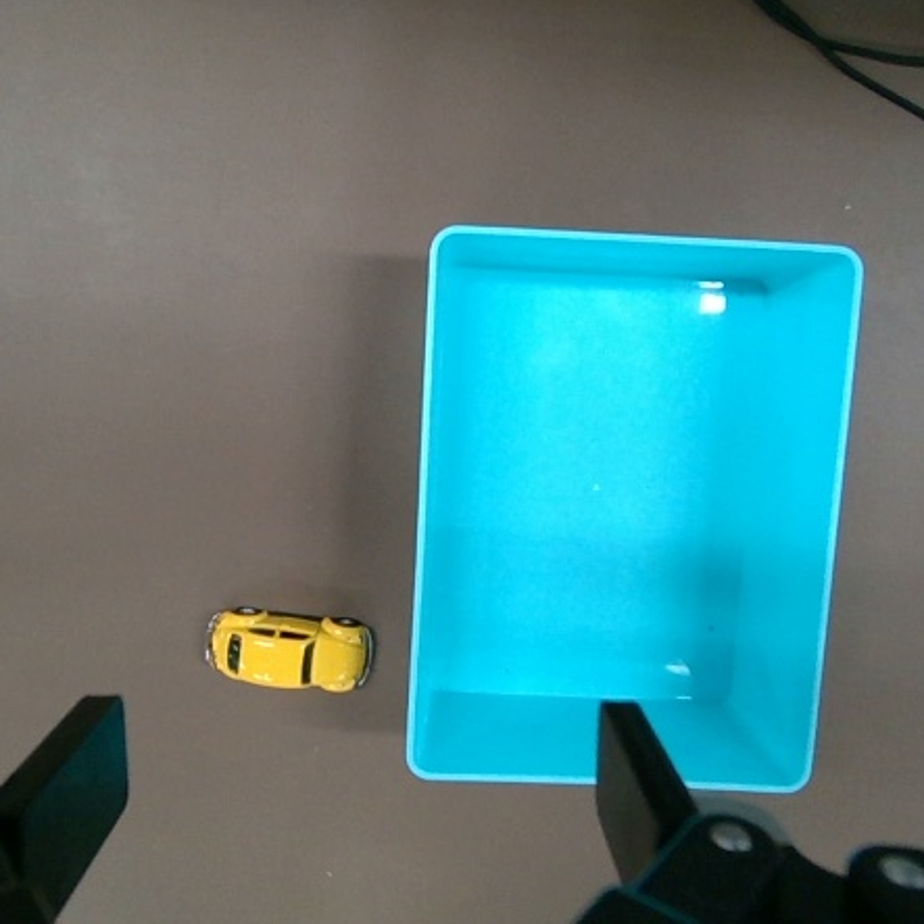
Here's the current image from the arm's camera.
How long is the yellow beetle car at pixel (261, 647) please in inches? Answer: 4.4
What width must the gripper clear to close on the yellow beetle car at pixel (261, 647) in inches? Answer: 1.9
